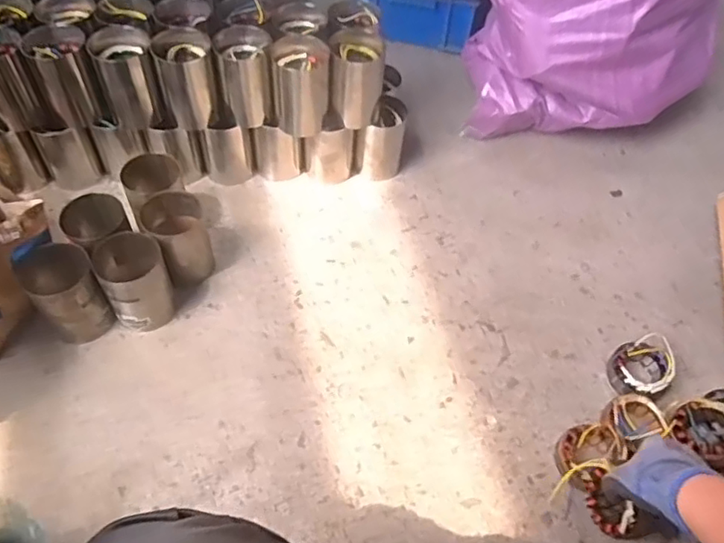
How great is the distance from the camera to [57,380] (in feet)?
2.81

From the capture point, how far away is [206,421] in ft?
2.72

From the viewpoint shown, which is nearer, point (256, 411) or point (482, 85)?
point (256, 411)

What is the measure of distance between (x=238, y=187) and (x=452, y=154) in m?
0.42

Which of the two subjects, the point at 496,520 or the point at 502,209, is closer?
the point at 496,520

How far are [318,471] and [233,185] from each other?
0.55 meters

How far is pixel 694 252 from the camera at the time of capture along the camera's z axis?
106.2 centimetres

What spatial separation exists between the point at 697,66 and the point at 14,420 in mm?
1313

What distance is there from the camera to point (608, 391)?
0.89 metres

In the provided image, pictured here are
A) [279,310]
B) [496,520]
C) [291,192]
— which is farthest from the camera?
[291,192]

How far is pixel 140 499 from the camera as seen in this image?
0.76m

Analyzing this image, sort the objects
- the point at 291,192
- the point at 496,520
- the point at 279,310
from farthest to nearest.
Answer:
the point at 291,192, the point at 279,310, the point at 496,520

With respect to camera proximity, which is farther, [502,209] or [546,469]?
[502,209]

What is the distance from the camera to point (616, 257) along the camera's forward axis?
3.430 ft

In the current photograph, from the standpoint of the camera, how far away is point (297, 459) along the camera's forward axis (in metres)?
0.81

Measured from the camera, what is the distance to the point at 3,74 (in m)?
0.91

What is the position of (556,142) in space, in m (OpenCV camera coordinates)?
(0.401, -0.266, 1.228)

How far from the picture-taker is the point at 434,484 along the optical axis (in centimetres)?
79.8

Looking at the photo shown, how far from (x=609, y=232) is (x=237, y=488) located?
2.524 ft

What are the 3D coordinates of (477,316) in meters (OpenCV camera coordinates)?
(0.186, 0.073, 0.960)

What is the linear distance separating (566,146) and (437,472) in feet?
2.43

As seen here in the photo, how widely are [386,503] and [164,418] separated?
1.072 feet

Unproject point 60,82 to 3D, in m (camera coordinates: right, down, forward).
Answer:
(-0.467, -0.292, 0.922)
